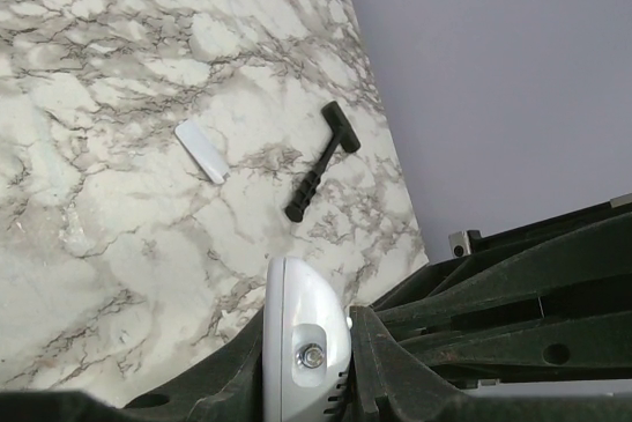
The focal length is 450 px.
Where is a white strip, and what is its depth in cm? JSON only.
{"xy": [190, 133], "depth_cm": 39.6}
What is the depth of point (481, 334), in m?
0.173
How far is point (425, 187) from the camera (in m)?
0.817
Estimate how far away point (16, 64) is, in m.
0.287
